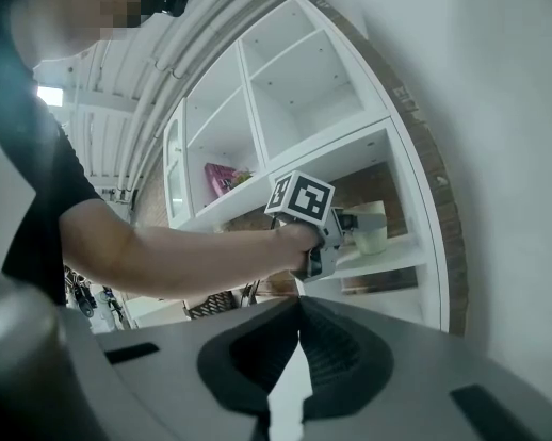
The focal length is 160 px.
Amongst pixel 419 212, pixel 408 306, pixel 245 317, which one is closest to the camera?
pixel 245 317

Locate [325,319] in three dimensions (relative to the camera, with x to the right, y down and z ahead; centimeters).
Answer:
(2.4, 5.0, 7.1)

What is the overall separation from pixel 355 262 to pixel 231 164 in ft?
2.461

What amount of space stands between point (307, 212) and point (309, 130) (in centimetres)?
46.6

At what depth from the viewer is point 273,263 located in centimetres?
22.4

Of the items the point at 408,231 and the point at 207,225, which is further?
the point at 207,225

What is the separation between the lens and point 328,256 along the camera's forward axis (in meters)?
0.241

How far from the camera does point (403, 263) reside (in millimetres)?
217

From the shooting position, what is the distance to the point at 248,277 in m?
0.214

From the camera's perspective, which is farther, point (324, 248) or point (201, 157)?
point (201, 157)

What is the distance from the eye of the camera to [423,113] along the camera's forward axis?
1.115ft

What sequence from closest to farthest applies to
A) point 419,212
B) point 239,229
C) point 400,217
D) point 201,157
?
point 419,212, point 400,217, point 201,157, point 239,229

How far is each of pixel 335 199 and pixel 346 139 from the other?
346 millimetres

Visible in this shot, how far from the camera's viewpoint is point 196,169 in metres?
0.669

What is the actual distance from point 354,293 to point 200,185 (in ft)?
2.534

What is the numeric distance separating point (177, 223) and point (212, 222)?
0.539 ft

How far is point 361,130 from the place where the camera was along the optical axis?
241 millimetres

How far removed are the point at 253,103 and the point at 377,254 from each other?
49.8cm

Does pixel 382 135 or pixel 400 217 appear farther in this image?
pixel 400 217

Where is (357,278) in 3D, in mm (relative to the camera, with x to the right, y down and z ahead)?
(304, 224, 541)

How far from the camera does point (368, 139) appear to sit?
25.0cm

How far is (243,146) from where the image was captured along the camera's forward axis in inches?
29.75

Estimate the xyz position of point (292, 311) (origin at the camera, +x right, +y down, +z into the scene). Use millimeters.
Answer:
(9, 57, 93)
